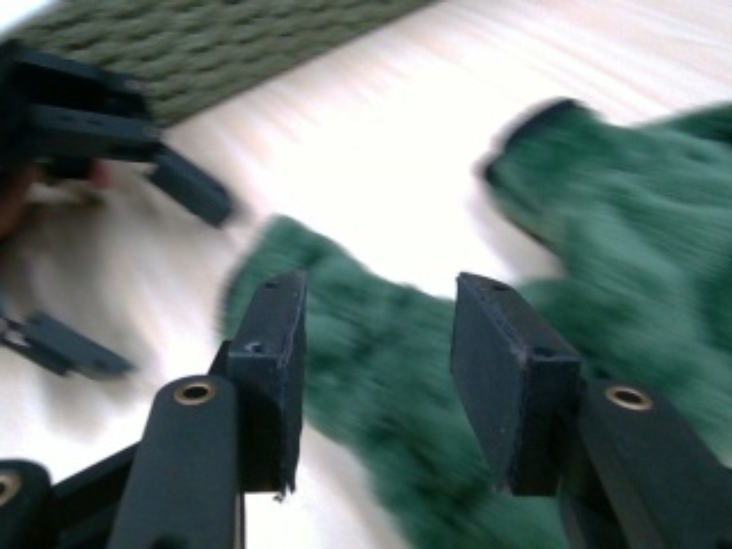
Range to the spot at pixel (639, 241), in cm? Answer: Roughly 15.9 cm.
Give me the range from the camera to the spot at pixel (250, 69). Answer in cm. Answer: I'd say 28.5 cm.
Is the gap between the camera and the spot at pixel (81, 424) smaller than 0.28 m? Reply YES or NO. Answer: YES
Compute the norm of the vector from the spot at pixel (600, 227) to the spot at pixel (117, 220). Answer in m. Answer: The distance is about 0.215 m.
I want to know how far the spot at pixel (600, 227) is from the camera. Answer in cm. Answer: The camera is 15.8 cm from the spot at pixel (600, 227).
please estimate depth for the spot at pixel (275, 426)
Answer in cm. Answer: Estimated at 7.1 cm.
